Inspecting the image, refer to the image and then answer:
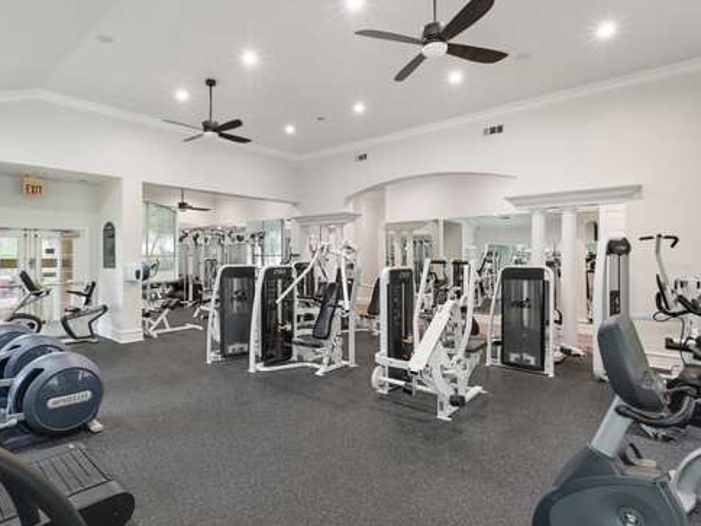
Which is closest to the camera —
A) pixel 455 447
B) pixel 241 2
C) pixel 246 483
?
pixel 246 483

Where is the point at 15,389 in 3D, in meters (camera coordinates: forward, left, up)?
(2.83, 2.46, -0.93)

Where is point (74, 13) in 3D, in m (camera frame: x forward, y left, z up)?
(3.77, 2.60, 2.34)

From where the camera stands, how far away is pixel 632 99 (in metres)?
5.90

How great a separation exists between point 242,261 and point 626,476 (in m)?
10.4

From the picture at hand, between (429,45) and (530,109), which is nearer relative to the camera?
(429,45)

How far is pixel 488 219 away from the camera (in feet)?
27.8

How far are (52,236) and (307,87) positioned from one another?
5.10 m

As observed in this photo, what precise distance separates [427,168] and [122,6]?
5.31 meters

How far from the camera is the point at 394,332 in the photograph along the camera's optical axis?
4642mm

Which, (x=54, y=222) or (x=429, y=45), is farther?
(x=54, y=222)

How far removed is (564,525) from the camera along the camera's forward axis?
72.1 inches

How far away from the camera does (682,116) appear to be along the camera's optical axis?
5.61 meters

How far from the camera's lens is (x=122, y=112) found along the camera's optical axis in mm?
6517

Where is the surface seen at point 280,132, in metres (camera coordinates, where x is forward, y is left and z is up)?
(7.87, 1.36, 2.46)

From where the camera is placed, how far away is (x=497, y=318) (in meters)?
8.15

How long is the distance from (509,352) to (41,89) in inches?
291

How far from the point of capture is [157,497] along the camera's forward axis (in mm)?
2313

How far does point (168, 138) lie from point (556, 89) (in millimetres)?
6214

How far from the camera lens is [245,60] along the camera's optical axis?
5036 mm

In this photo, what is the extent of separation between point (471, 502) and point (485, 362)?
3577 millimetres

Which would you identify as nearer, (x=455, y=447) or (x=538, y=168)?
(x=455, y=447)

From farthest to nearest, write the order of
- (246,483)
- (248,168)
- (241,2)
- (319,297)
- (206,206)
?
(206,206)
(248,168)
(319,297)
(241,2)
(246,483)
